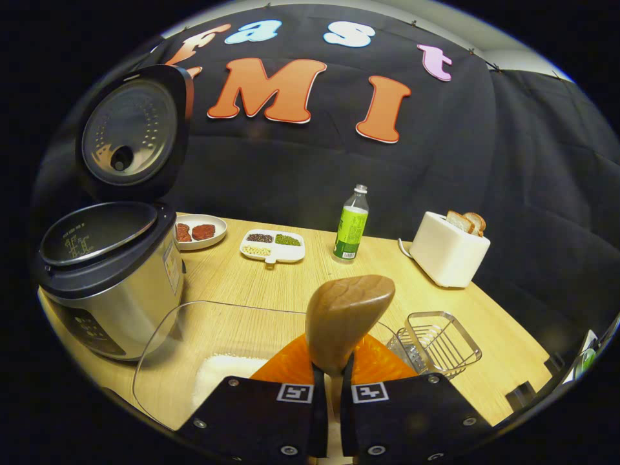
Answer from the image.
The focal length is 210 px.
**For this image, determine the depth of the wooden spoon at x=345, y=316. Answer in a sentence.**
Judging by eye, the wooden spoon at x=345, y=316 is 0.073m from the camera.

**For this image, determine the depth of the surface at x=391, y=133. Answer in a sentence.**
Judging by eye, the surface at x=391, y=133 is 0.599m from the camera.

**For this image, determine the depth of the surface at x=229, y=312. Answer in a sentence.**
Judging by eye, the surface at x=229, y=312 is 0.280m from the camera.

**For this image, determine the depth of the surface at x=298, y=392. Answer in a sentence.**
Judging by eye, the surface at x=298, y=392 is 0.060m from the camera.

